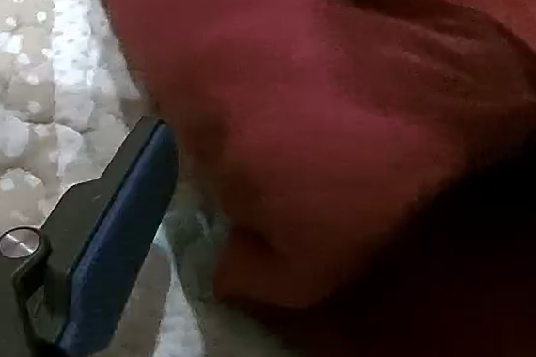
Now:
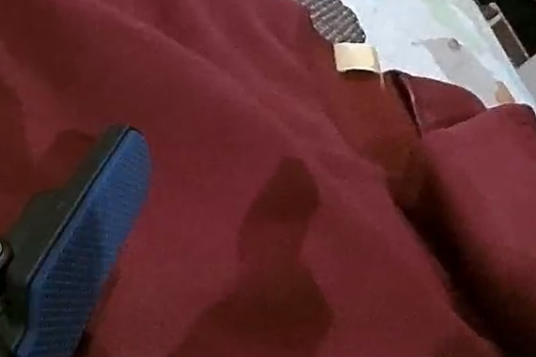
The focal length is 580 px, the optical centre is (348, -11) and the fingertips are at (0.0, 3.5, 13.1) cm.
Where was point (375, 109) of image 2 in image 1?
out of view
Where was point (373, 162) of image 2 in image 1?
[509, 49]
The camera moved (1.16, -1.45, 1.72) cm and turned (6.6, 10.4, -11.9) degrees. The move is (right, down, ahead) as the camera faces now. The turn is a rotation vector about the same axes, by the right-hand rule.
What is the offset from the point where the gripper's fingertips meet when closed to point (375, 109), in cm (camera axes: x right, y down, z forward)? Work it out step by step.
Match in image 1: out of view, so can't triangulate
Estimated depth ≈ 31.7 cm
Right of the camera = (x - centre x) * depth / focal length = (375 - 348) * 31.7 / 580 = 1.5 cm
Down from the camera = (y - centre y) * depth / focal length = (109 - (-11)) * 31.7 / 580 = 6.6 cm
From the fingertips = (right, down, depth) - fingertips = (1.5, 6.6, 31.7) - (0.0, 3.5, 13.1) = (1.5, 3.1, 18.6) cm
Is that point where the fingertips would close? no
